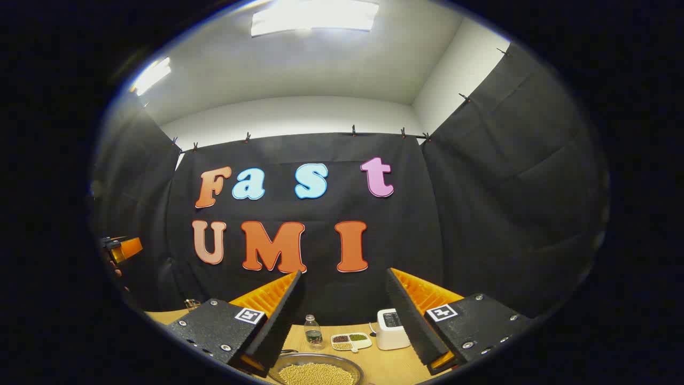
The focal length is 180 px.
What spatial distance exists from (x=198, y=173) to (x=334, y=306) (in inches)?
47.51

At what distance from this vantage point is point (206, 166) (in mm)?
874

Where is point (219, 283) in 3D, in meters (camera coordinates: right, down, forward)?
(-0.658, 0.463, 0.711)

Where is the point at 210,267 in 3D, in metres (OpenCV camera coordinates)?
(-0.708, 0.360, 0.719)

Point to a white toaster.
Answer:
(391, 329)

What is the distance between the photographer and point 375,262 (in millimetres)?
812

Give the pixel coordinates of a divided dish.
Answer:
[350, 341]

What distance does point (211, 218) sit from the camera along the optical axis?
78.8 cm

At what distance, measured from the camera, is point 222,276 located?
72.8 centimetres

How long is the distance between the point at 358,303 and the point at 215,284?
2.585 feet

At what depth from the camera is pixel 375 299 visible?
0.763 meters

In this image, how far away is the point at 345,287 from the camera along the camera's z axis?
767 mm

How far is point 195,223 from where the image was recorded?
74.4 centimetres

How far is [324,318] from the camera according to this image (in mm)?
714

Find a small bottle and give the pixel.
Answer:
(313,331)
